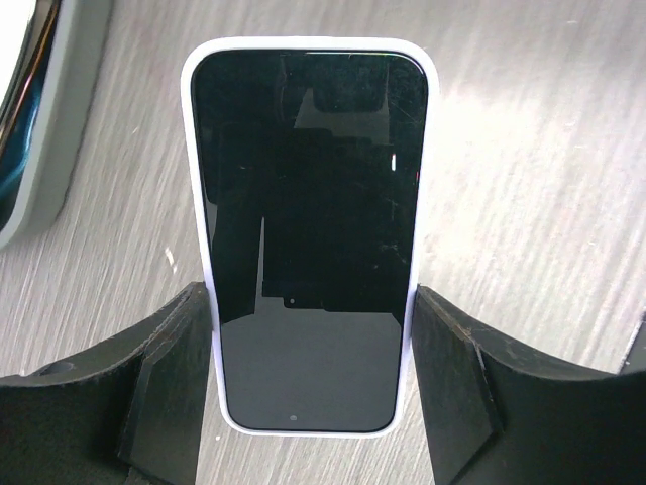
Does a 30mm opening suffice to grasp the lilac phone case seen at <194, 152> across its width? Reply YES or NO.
NO.
